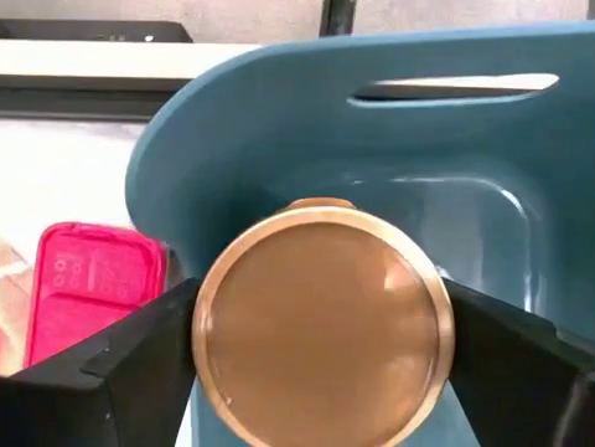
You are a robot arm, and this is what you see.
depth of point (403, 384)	3 in
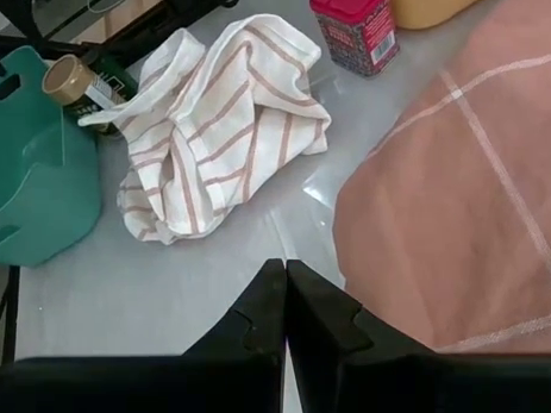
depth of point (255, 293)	3 in
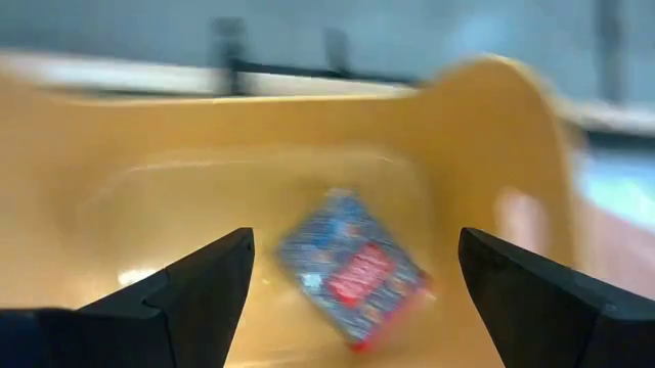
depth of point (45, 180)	6 in
